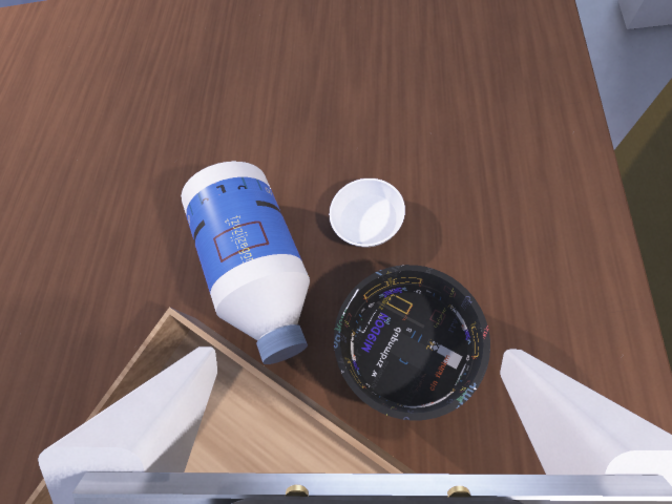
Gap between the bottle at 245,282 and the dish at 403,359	0.02 m
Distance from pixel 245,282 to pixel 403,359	0.12 m
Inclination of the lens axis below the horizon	66°
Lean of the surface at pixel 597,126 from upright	90°
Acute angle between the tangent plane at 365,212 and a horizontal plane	0°
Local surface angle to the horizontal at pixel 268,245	37°
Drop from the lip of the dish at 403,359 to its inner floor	0.04 m
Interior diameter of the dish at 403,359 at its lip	0.08 m
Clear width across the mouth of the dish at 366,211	0.05 m
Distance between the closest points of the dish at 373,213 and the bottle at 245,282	0.03 m
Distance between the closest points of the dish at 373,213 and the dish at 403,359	0.03 m
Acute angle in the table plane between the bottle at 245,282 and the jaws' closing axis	66°
